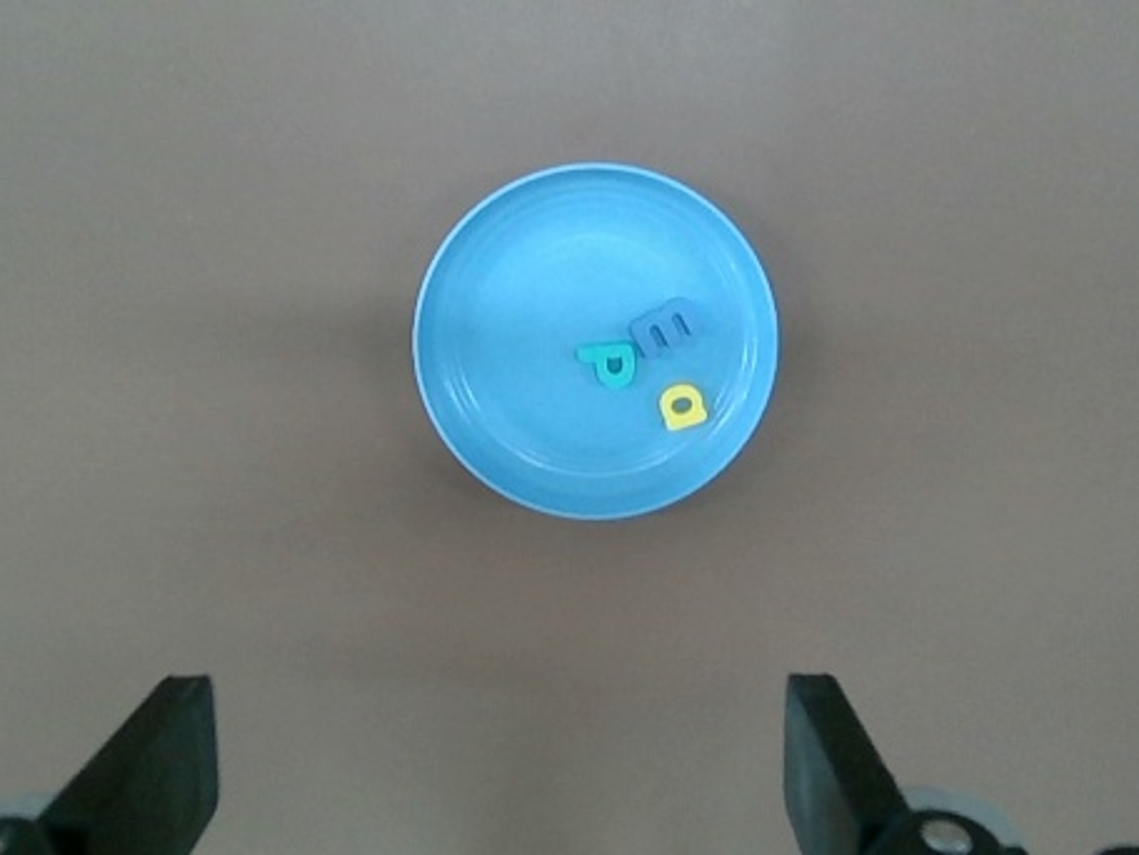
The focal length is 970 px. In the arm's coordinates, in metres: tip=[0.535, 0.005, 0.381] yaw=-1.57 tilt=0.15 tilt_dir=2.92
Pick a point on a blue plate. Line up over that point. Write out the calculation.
Blue plate: at (598, 321)
Where the gripper would land: (568, 278)
Error right in the picture ~ 0.017 m
Error up in the picture ~ -0.024 m
Picture right, in the arm's axes = (cos(yaw), sin(yaw)) = (cos(-1.57), sin(-1.57)) = (0.001, -1.000)
Picture up, in the arm's axes = (-sin(yaw), cos(yaw)) = (1.000, 0.001)
Move = error right * picture right + error up * picture up = 0.017 * (0.001, -1.000) + (-0.024) * (1.000, 0.001) = (-0.024, -0.017) m
Target = tip + move = (0.535, 0.005) + (-0.024, -0.017) = (0.511, -0.012) m
Distance to move = sqrt((-0.024)**2 + (-0.017)**2) = 0.029 m
Lined up before moving (within 0.02 m)? 0.029 >= 0.02, so no
